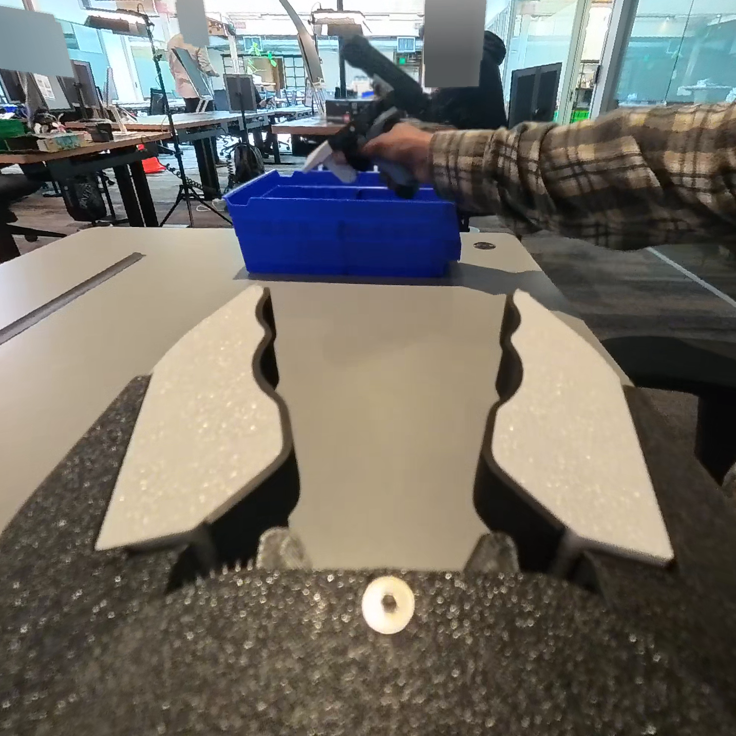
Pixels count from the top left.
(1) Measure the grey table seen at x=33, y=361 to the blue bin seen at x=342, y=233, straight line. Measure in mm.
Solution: 328 mm
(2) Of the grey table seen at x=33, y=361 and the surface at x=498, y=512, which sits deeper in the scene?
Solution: the grey table seen at x=33, y=361
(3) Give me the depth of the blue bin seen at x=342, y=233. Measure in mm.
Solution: 494 mm
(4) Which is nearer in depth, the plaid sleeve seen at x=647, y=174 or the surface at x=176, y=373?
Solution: the surface at x=176, y=373
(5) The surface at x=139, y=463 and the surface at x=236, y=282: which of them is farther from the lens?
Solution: the surface at x=236, y=282
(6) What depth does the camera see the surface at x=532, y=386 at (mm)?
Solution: 87 mm
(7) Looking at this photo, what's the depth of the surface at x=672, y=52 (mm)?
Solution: 2500 mm
